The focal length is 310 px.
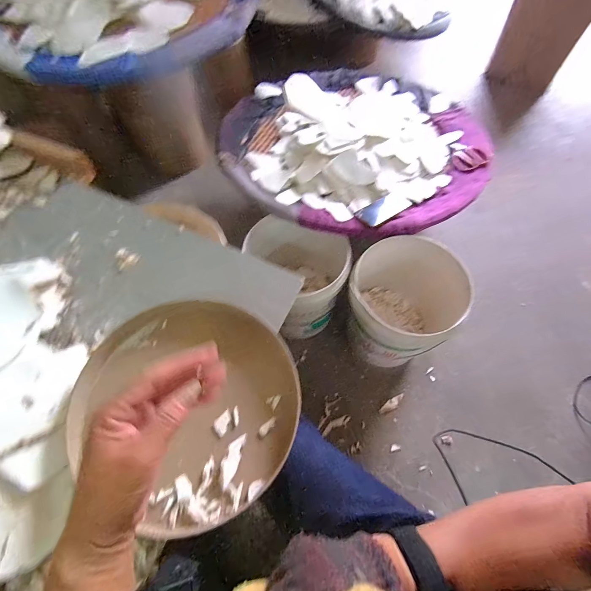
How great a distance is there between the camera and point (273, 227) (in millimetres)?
1069

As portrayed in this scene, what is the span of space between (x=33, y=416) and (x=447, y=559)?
19.74 inches

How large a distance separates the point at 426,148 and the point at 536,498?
38.38 inches

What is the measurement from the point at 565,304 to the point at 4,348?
1.467m

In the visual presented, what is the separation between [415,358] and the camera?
0.979 m

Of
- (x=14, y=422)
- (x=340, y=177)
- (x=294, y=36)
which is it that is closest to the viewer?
(x=14, y=422)

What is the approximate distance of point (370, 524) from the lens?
1.256ft

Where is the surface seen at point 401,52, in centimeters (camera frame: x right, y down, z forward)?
(47.9, -110.2, 138.5)

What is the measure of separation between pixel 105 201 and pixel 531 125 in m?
1.815

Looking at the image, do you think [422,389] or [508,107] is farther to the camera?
[508,107]

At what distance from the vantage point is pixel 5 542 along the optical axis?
33.9 centimetres

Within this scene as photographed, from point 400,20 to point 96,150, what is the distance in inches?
55.84

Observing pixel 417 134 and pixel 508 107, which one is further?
pixel 508 107

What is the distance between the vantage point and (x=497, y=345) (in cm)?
98.6

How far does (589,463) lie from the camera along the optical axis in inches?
32.90

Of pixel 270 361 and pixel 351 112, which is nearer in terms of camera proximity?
pixel 270 361

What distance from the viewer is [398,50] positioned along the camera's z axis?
1.384 meters

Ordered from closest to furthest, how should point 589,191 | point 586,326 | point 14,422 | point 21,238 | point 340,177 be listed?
point 14,422 → point 21,238 → point 340,177 → point 586,326 → point 589,191

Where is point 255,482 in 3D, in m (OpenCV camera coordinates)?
(-0.053, 0.246, 0.403)

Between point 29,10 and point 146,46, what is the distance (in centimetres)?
38.2

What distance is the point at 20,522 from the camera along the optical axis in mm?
358

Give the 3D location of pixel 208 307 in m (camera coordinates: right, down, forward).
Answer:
(-0.142, 0.020, 0.502)

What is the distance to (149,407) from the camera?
247 mm
